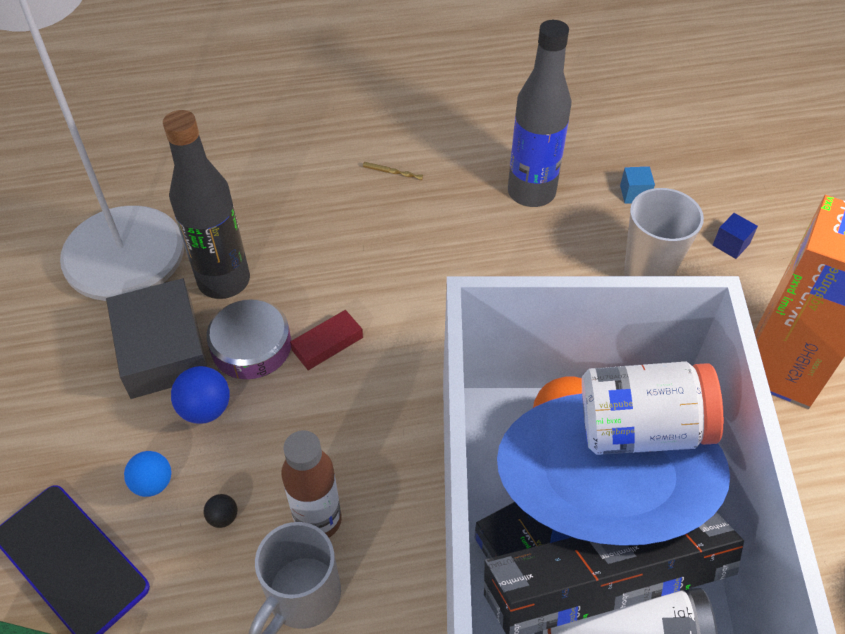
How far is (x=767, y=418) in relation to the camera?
27.85 inches

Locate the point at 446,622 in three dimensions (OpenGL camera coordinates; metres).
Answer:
(0.021, -0.267, -0.780)

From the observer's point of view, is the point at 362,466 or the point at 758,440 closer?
the point at 758,440

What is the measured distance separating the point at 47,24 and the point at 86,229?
226 millimetres

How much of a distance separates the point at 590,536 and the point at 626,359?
251 millimetres

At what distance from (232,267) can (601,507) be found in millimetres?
475

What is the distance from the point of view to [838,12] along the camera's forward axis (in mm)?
1313

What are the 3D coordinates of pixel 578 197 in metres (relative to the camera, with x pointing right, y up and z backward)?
(0.190, 0.146, -1.087)

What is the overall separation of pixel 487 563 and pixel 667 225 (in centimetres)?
48.4

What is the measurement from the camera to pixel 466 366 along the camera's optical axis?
88.9 cm

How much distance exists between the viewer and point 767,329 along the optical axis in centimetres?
85.3

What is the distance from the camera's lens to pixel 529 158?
1017 millimetres

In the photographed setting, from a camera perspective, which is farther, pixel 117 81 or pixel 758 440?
pixel 117 81

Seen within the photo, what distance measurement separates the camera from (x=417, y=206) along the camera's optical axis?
1079 mm

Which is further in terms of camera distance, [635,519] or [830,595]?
[830,595]

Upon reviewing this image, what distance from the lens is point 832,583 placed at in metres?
0.801

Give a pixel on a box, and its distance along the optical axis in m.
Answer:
(154, 337), 0.910 m

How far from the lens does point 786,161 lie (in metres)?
1.125
